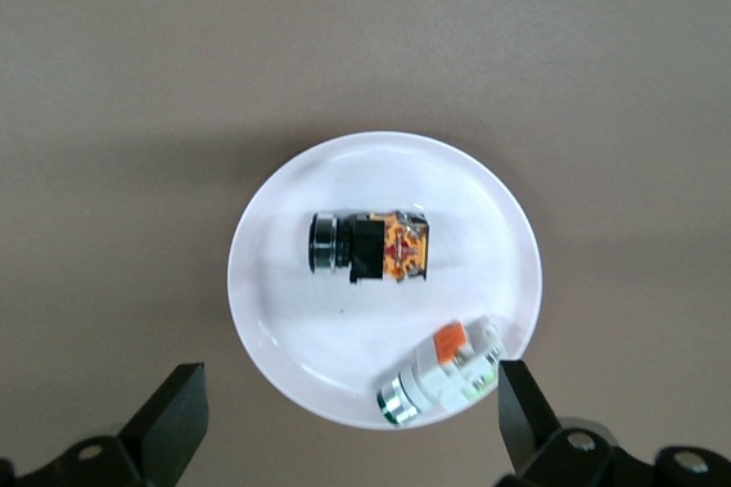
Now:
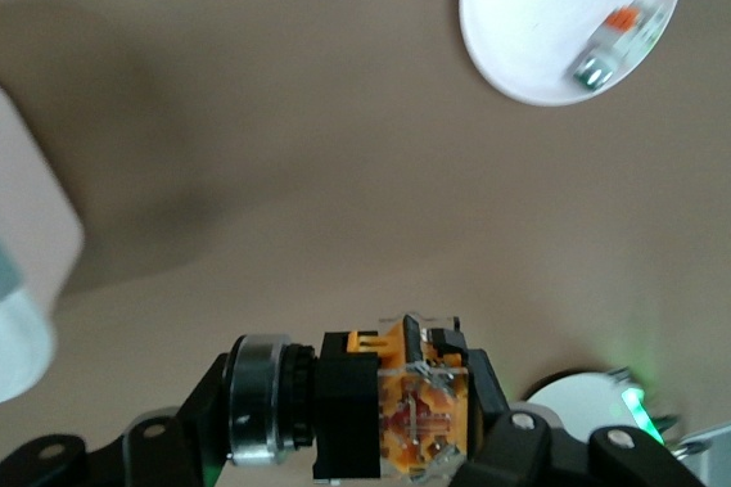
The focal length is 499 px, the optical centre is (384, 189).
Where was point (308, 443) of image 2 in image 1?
moved
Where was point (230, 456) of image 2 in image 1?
on the gripper
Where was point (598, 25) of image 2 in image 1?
[427, 333]
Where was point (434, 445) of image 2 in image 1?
moved
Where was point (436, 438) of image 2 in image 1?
moved
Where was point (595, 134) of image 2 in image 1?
[413, 473]
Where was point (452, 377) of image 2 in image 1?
moved
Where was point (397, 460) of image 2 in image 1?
moved
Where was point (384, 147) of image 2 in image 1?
[117, 402]
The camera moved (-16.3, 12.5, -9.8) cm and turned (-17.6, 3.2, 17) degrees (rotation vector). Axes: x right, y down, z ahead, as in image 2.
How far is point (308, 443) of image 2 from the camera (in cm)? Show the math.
In image 1: it moved, so can't triangulate
Depth by eye ≈ 13.1 cm
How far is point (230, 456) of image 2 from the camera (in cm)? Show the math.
In image 1: it moves with the camera, so can't triangulate
Depth by eye ≈ 12.8 cm
